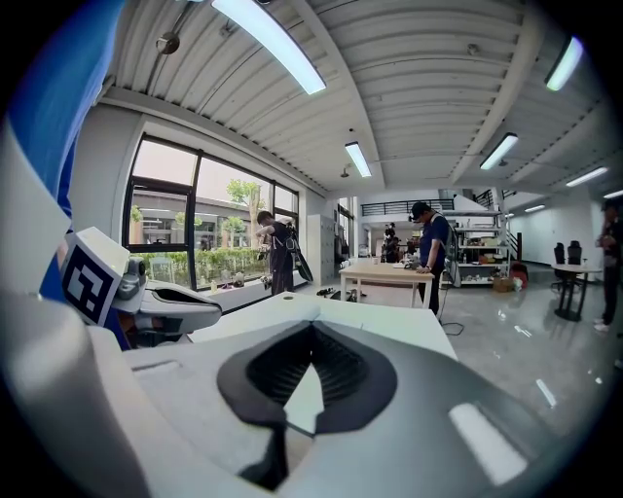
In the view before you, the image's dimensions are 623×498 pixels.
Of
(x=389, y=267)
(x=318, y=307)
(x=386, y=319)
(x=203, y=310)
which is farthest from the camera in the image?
(x=389, y=267)

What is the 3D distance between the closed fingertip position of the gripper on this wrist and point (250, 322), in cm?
51.3

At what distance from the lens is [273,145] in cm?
229.2

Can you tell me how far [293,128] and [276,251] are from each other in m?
1.91

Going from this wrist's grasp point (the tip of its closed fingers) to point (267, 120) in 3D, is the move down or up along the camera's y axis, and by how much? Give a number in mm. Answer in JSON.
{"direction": "up", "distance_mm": 1896}

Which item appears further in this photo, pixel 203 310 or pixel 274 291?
pixel 274 291

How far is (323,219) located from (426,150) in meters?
2.80

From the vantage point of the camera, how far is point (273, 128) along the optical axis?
1860 mm

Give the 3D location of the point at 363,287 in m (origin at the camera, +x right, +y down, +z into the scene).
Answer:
(1.281, 1.022, 3.593)

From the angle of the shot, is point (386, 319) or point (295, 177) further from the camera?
point (295, 177)

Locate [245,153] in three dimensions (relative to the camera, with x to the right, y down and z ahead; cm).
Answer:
(-118.1, -164.8, 215.6)

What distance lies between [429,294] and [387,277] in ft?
1.53

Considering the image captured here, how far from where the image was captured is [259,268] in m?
3.02

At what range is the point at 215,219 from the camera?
7.014 ft

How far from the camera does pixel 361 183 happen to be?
401.6 cm

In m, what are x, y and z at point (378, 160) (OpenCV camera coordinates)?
(1.244, -1.699, 2.451)

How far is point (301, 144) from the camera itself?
90.87 inches

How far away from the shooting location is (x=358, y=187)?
13.834 feet

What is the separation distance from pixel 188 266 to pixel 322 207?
12.975 ft

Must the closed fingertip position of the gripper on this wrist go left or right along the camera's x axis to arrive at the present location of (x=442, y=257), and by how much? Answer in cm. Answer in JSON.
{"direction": "right", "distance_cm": 147.8}

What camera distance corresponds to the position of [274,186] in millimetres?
3186

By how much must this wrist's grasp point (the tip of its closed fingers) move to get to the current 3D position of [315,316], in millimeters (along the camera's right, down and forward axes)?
(16, 231, 464)

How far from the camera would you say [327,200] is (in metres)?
4.97

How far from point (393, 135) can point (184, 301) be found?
3.00m

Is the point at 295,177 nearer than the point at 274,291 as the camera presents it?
No

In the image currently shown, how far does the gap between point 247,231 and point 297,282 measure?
5.580ft

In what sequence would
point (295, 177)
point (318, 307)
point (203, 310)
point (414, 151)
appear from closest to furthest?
point (203, 310)
point (318, 307)
point (414, 151)
point (295, 177)
